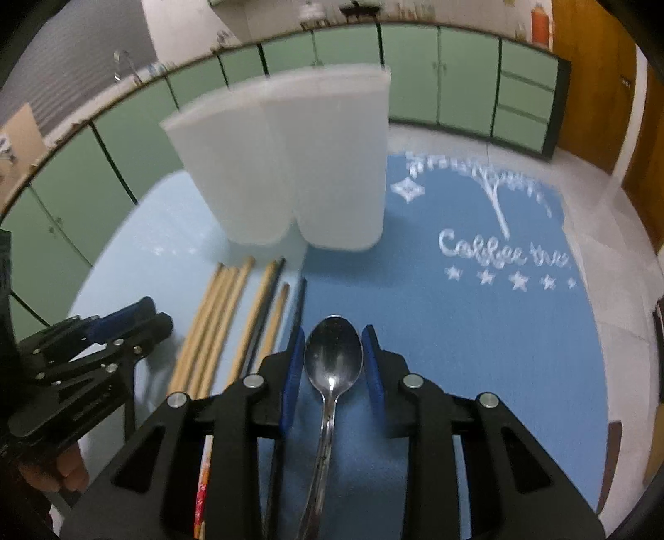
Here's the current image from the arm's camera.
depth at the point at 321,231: 18.6 cm
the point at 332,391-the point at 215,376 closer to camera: The point at 332,391
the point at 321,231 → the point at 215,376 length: 12.7 cm
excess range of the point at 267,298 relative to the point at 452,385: 5.2 cm
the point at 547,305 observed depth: 13.9 cm
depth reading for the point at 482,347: 13.4 cm
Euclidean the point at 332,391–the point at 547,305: 16.6 cm
